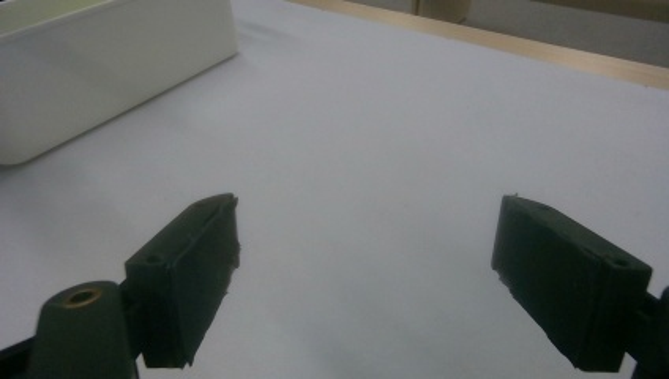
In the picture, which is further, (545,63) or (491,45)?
(491,45)

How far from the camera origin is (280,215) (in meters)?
0.240

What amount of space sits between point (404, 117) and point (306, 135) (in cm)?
9.0

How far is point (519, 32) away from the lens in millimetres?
1908

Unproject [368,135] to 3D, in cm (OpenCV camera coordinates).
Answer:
(3.0, -4.7, 29.6)

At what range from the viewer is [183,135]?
1.022ft

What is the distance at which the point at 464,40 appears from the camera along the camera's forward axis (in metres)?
0.454

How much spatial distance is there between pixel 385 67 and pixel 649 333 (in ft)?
1.159

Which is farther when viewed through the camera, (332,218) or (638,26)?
(638,26)

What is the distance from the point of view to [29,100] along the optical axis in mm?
275

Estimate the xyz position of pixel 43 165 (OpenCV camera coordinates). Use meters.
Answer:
(-0.250, -0.021, 0.293)

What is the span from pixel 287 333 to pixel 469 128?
22.1 cm

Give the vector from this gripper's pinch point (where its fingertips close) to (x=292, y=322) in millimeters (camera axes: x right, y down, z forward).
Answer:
(-31, 66, 75)

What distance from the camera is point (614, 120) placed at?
29.0 centimetres

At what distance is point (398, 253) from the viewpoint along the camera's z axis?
21.3 centimetres

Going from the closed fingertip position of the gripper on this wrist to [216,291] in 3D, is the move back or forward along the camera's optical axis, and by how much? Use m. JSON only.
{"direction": "back", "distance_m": 0.030}

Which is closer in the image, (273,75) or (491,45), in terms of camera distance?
(273,75)

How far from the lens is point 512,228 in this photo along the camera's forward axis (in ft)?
0.294

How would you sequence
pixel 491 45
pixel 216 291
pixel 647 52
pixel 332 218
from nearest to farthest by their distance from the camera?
pixel 216 291, pixel 332 218, pixel 491 45, pixel 647 52

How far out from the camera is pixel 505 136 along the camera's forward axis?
11.19 inches

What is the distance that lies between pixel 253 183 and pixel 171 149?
9.3cm

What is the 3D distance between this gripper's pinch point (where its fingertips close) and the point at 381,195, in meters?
0.138

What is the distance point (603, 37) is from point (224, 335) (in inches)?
86.56

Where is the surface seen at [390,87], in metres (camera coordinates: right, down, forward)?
(0.057, -0.103, 0.346)

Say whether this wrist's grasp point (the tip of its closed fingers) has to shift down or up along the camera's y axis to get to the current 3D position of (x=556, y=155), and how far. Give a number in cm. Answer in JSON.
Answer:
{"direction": "up", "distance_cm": 3.3}

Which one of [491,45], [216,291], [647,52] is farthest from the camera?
[647,52]

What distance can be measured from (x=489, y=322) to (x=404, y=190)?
103 mm
